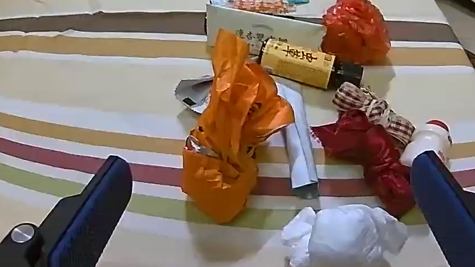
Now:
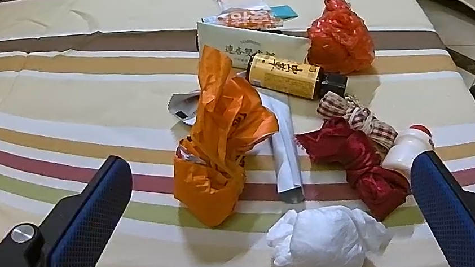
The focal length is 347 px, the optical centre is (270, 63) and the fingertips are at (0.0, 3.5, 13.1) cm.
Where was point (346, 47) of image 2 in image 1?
[362, 36]
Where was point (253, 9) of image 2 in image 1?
out of view
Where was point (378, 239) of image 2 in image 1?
[398, 239]
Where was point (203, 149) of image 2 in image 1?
[215, 140]
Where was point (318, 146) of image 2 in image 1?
[336, 140]
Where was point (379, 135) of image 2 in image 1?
[396, 130]
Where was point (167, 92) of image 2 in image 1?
[173, 77]
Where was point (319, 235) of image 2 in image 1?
[341, 236]
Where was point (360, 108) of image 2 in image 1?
[378, 101]
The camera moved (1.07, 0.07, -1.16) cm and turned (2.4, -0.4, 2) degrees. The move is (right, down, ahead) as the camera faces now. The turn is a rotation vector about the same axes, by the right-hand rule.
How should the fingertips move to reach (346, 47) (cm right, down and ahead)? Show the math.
Same point in image 1: (362, 36)
Lens distortion: too large to triangulate
Depth by eye ≈ 24.6 cm
Right of the camera = (x - centre x) * depth / focal length = (346 - 270) * 24.6 / 347 = 5.4 cm
Down from the camera = (y - centre y) * depth / focal length = (47 - 63) * 24.6 / 347 = -1.1 cm
Offset = (right, down, depth) - fingertips = (5.4, -1.1, 24.6) - (0.0, 3.5, 13.1) = (5.4, -4.6, 11.5) cm
Between the fingers? no
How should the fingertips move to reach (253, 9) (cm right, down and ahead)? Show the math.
Same point in image 1: out of view, so can't triangulate
Depth by eye ≈ 29.7 cm
Right of the camera = (x - centre x) * depth / focal length = (253 - 270) * 29.7 / 347 = -1.5 cm
Down from the camera = (y - centre y) * depth / focal length = (9 - 63) * 29.7 / 347 = -4.6 cm
Offset = (right, down, depth) - fingertips = (-1.5, -4.6, 29.7) - (0.0, 3.5, 13.1) = (-1.5, -8.1, 16.6) cm
Between the fingers? no
